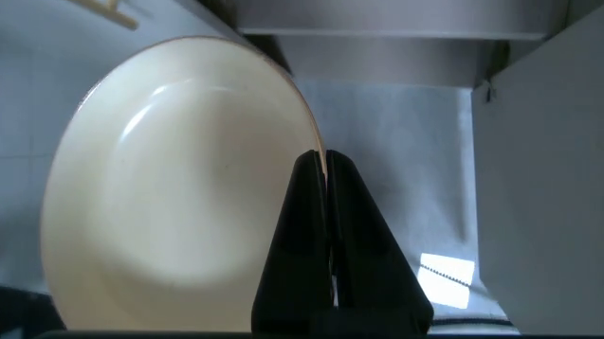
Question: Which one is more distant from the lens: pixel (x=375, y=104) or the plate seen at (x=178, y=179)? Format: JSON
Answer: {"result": "pixel (x=375, y=104)"}

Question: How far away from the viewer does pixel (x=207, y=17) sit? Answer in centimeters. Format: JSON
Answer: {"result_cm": 37.3}

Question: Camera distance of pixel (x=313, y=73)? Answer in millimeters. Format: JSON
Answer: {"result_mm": 698}

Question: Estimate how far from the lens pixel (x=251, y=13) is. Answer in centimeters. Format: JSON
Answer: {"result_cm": 44.4}

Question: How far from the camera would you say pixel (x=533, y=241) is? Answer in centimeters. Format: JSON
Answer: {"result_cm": 36.4}

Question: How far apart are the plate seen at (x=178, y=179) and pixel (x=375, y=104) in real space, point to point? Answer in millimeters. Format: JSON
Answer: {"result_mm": 692}

